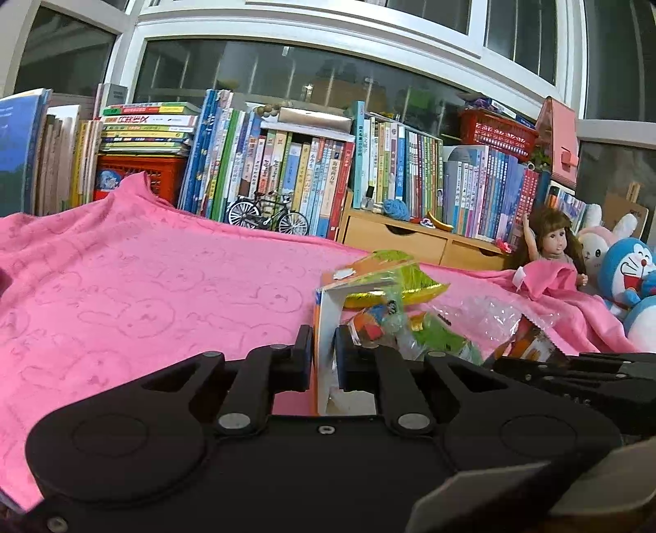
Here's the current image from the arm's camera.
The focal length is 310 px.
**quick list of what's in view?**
Rows of books, a pink cover, a model bicycle, a doll, plush toys, red baskets, a wooden drawer unit, some shiny packets and the black gripper.

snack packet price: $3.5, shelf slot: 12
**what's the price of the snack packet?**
The snack packet is $3.5.

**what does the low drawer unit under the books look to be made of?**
light-coloured wood

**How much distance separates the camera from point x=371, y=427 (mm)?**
about 59 mm

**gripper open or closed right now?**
It looks open, with a gap between the two black fingers.

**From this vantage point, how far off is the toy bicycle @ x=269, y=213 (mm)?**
about 663 mm

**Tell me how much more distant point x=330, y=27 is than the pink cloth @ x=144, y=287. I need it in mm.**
about 349 mm

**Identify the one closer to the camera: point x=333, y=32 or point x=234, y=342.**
point x=234, y=342

